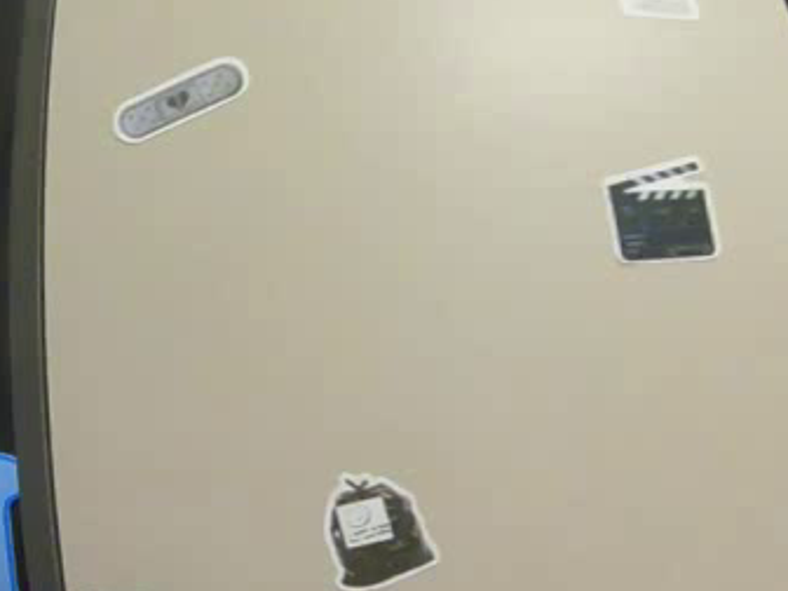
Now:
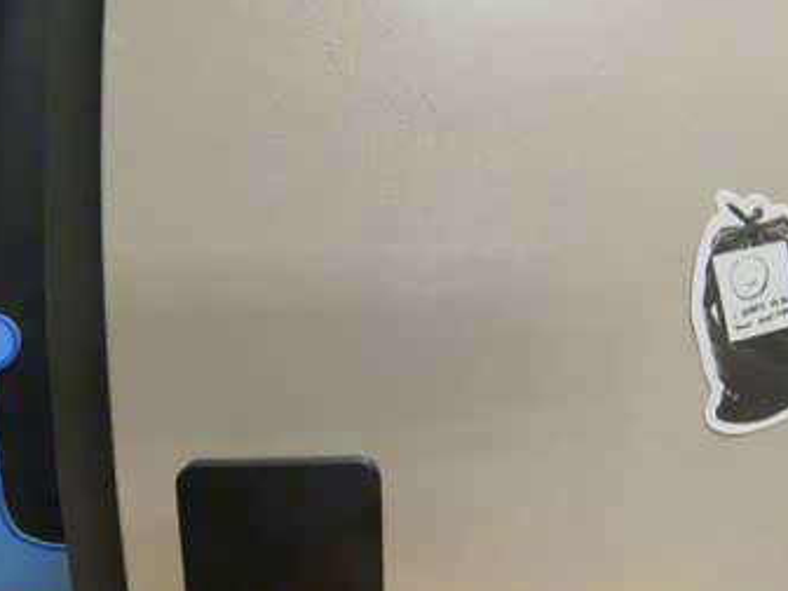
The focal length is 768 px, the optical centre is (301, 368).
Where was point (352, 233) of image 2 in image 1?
[173, 493]
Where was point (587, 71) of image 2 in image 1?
[305, 395]
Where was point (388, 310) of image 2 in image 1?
[192, 533]
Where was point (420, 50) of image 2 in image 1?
[210, 388]
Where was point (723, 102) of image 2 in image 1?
[393, 404]
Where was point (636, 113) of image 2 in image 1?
[333, 419]
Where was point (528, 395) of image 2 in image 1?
[266, 577]
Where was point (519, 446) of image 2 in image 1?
out of view
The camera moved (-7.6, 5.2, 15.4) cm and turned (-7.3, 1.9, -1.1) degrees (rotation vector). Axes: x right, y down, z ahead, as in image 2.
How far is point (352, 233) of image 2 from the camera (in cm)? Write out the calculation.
Same point in image 1: (173, 493)
Lens distortion: too large to triangulate
Estimated depth ≈ 16.3 cm
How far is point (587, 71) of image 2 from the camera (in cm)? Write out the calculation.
Same point in image 1: (305, 395)
Lens distortion: too large to triangulate
Estimated depth ≈ 15.9 cm
